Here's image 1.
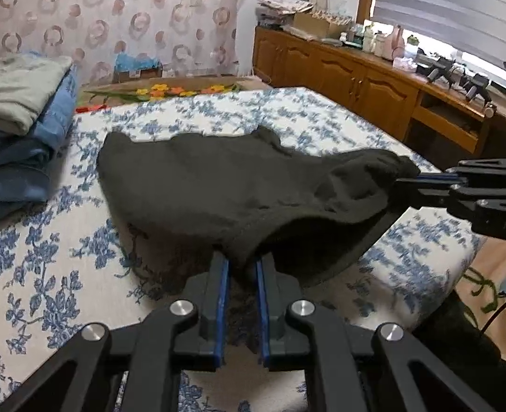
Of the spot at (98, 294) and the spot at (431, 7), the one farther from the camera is the spot at (431, 7).
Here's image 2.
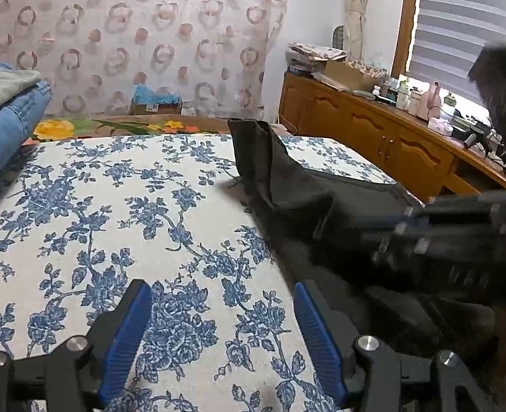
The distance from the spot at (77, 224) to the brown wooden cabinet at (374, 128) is 1.542 m.
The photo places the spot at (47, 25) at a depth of 1.250 m.
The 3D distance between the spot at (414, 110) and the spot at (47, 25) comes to 2.333 m.
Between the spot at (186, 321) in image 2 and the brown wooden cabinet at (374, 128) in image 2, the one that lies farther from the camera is the brown wooden cabinet at (374, 128) in image 2.
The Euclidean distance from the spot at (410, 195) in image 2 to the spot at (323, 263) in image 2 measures 0.222 m.
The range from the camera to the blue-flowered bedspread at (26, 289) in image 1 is 0.167 m.
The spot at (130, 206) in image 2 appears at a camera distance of 0.238 m.
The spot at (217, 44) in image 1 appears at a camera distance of 1.963 m.
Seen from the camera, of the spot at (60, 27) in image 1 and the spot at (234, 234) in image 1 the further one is the spot at (60, 27) in image 1.
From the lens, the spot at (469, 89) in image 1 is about 1.012 m away.
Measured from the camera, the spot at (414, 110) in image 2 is 1.460 m away.
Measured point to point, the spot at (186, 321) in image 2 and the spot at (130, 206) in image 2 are 0.126 m apart.
